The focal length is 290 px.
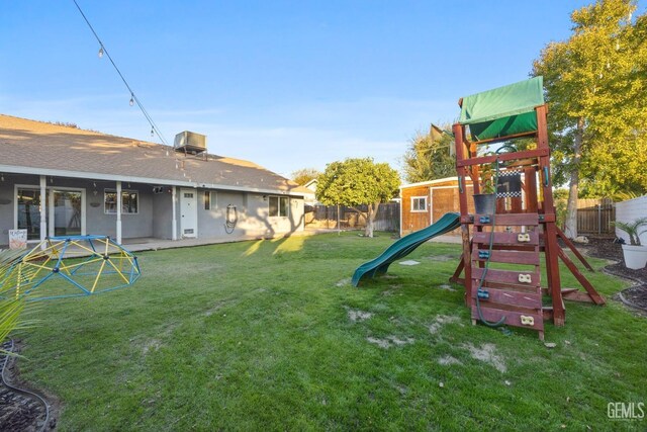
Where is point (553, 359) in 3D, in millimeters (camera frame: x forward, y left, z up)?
(2639, -2070, -1292)

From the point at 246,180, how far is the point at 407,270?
34.7ft

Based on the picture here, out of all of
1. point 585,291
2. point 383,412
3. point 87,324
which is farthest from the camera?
point 585,291

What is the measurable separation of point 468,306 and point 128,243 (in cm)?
1121

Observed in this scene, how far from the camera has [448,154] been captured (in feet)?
67.8

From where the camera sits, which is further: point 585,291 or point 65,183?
point 65,183

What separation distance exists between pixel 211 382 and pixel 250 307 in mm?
1729

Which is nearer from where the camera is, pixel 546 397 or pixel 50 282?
pixel 546 397

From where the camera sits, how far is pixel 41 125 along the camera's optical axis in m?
12.6

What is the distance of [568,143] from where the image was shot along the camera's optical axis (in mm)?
11750

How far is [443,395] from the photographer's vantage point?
2154 mm

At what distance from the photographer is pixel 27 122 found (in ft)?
40.7

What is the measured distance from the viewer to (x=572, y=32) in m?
11.0

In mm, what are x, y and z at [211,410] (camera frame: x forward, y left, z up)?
(2029, 773, -1343)

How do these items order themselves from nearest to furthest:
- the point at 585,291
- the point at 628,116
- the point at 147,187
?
the point at 585,291 < the point at 628,116 < the point at 147,187

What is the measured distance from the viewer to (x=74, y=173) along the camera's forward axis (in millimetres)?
8953

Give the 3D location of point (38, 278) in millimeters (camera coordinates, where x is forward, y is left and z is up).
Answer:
(5840, 5668, -1248)

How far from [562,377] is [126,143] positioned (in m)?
17.1

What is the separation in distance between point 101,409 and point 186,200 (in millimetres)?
11258

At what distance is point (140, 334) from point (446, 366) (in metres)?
3.17

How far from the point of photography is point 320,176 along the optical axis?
599 inches

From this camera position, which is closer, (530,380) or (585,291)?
(530,380)

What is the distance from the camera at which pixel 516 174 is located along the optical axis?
4.20m
